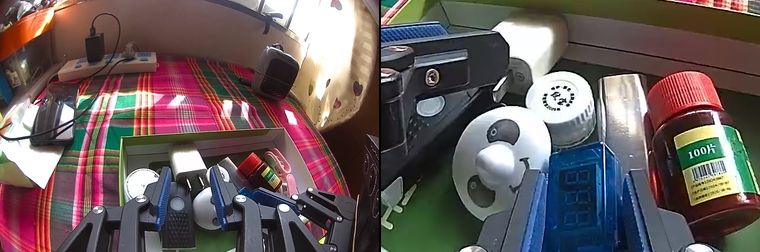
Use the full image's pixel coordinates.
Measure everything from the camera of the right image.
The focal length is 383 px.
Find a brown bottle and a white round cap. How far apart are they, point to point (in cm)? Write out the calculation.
Brown bottle: at (701, 161), depth ≈ 11.2 cm
White round cap: at (562, 105), depth ≈ 14.9 cm
Difference in the image plane ≈ 4.7 cm
Depth difference = 14.9 − 11.2 = 3.7 cm
Distance = √(difference in the image plane² + depth difference²) = √(4.7² + 3.7²) = 6.0 cm
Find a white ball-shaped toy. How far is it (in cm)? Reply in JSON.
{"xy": [499, 161], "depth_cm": 13.0}
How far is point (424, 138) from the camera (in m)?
0.143
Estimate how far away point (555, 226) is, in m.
0.113
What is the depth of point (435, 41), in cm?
11.1
